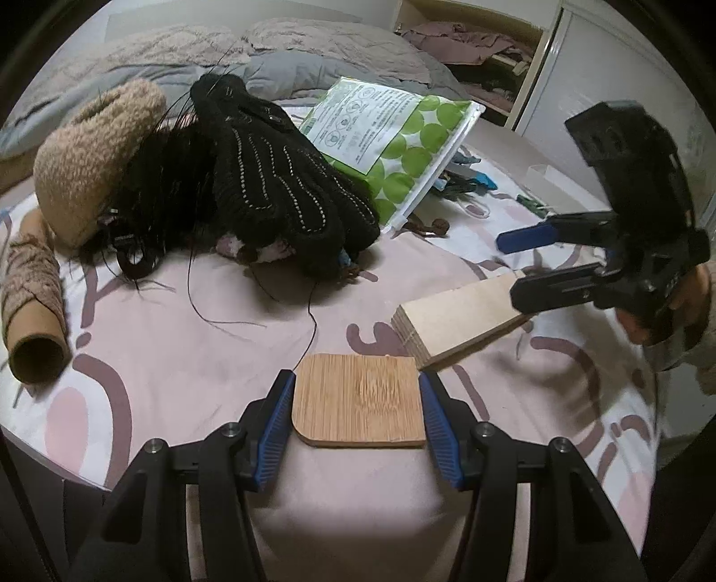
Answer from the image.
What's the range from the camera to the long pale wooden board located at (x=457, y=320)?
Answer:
about 147 mm
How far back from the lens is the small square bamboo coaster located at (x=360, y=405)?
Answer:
about 111 mm
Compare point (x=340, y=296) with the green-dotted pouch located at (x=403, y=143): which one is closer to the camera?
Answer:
point (x=340, y=296)
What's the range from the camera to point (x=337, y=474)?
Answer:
about 96 mm
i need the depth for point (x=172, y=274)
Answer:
about 141 mm
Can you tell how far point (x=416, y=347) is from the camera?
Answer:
about 138 mm
